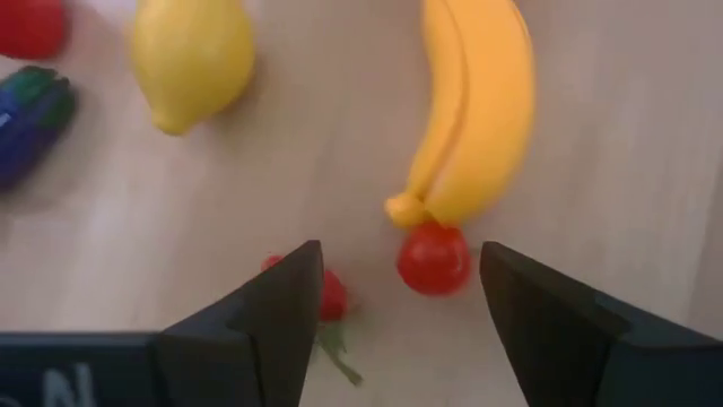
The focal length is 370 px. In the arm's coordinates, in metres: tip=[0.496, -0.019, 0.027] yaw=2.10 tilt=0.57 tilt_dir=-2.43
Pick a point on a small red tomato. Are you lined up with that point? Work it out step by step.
Small red tomato: at (433, 260)
Going straight down, the gripper lands at: (397, 266)
Gap right in the picture: about 0.011 m
Gap up in the picture: about 0.001 m
Picture right, in the arm's axes = (cos(yaw), sin(yaw)) = (cos(2.10), sin(2.10)) = (-0.505, 0.863)
Picture up, in the arm's axes = (-sin(yaw), cos(yaw)) = (-0.863, -0.505)
Move = gap right * picture right + gap up * picture up = 0.011 * (-0.505, 0.863) + 0.001 * (-0.863, -0.505) = (-0.006, 0.009) m
New position = tip + move = (0.496, -0.019) + (-0.006, 0.009) = (0.490, -0.010) m
Length of the move = sqrt((-0.006)^2 + 0.009^2) = 0.011 m
Lined up (within 0.02 m)? 0.011 < 0.02, so yes
